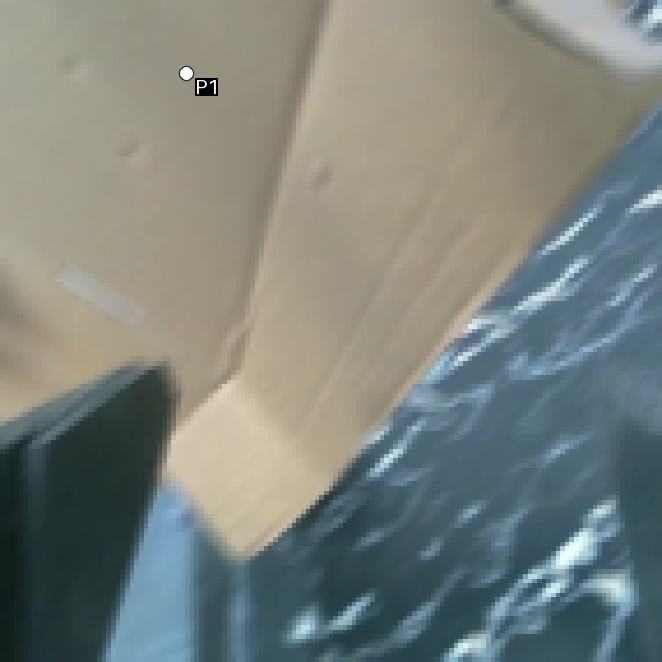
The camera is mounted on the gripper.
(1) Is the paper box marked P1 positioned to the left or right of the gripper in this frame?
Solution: left
